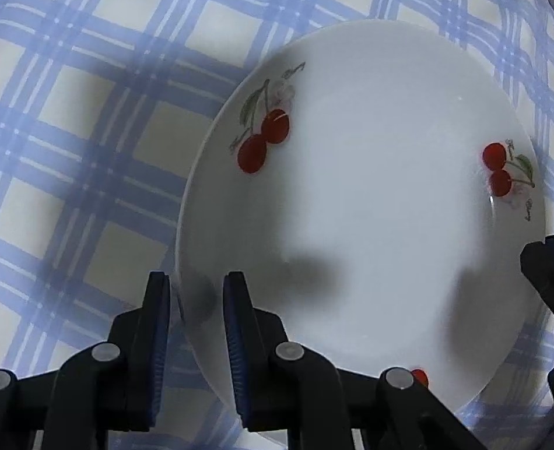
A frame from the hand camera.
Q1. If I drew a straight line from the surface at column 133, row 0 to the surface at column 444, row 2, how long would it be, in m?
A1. Roughly 0.187m in a straight line.

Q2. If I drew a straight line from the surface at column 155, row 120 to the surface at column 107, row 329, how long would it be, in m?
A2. Roughly 0.092m in a straight line.

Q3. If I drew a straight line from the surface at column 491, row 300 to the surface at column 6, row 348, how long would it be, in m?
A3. Roughly 0.243m in a straight line.

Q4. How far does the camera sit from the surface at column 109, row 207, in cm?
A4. Around 13.9cm.

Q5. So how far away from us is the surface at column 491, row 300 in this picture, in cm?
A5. 16.9cm or so.

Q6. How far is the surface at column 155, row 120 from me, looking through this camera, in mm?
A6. 143mm.

